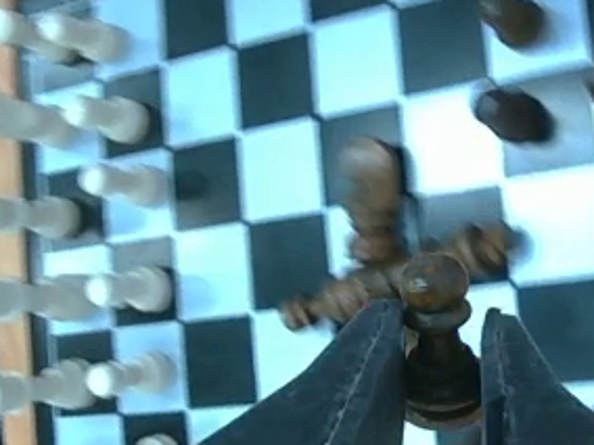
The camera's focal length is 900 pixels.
Estimate the true distance between the spot at pixel [498, 331] and the spot at pixel [168, 362]. Answer in inches. Just the number. Answer: 9.0
depth from camera for the spot at pixel [544, 67]
Answer in inches. Just the number. Answer: 10.4
What's the range from the camera to the spot at pixel [580, 429]? Answer in inches. Just the number. Answer: 3.4
How much is the distance from the spot at pixel [195, 30] to the spot at pixel [544, 67]? Answer in inches. Just the number. Answer: 5.3
Looking at this photo, is the spot at pixel [168, 362] or the spot at pixel [498, 331] farther from where the picture was taken? Answer: spot at pixel [168, 362]
closest to cam between the spot at pixel [450, 65] and the spot at pixel [195, 30]? Answer: spot at pixel [450, 65]
What's the depth to the spot at pixel [208, 138]? Answer in inches. Just the number. Answer: 13.1
